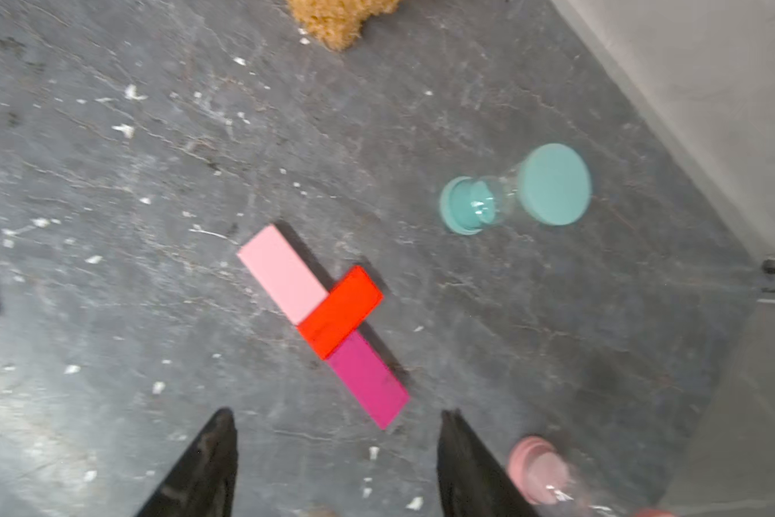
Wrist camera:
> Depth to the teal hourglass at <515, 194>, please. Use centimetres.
Approximately 22.9 cm.
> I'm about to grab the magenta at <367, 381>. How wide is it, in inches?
Looks like 1.2 in.
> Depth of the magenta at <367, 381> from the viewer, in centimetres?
It's about 26.1 cm away.
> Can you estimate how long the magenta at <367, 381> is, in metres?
That's around 0.060 m.
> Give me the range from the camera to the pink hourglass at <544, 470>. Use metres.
About 0.279 m from the camera.
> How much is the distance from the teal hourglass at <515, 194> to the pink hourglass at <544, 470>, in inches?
Around 7.7 in, point to point.
